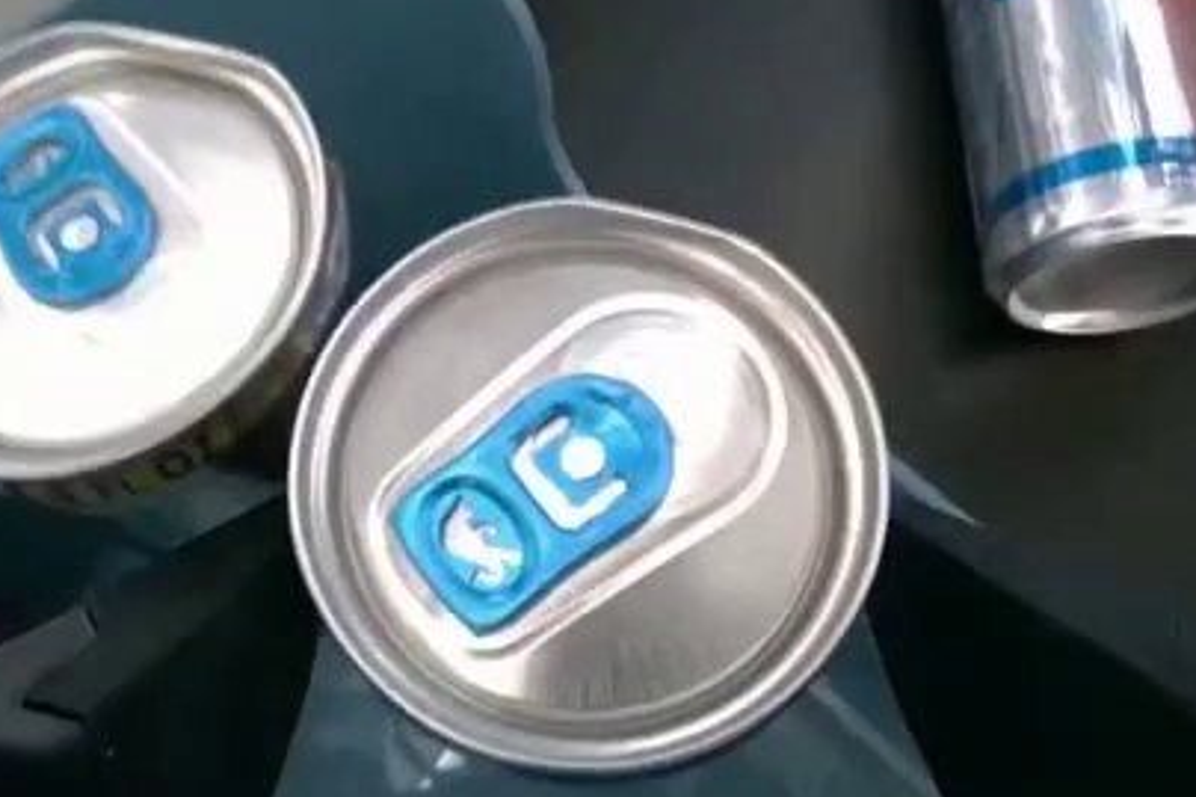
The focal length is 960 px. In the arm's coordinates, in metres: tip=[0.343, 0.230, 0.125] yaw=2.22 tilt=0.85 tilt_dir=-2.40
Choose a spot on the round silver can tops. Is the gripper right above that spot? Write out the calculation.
Round silver can tops: at (581, 499)
Where the gripper would land: (598, 541)
Offset right in the image ≈ -0.001 m
Offset up in the image ≈ -0.006 m (as if seen from straight overhead; perspective puts the point's pixel above the landing spot)
Image right, in the arm's axes = (cos(yaw), sin(yaw)) = (cos(2.22), sin(2.22)) = (-0.605, 0.797)
Image up, in the arm's axes = (-sin(yaw), cos(yaw)) = (-0.797, -0.605)
Move = offset right × image right + offset up × image up = -0.001 × (-0.605, 0.797) + (-0.006) × (-0.797, -0.605) = (0.005, 0.003) m
Goal = tip + move = (0.343, 0.230) + (0.005, 0.003) = (0.348, 0.233) m
Distance to move = √(0.005² + 0.003²) = 0.006 m
Lined up (within 0.02 m)? 0.006 < 0.02, so yes
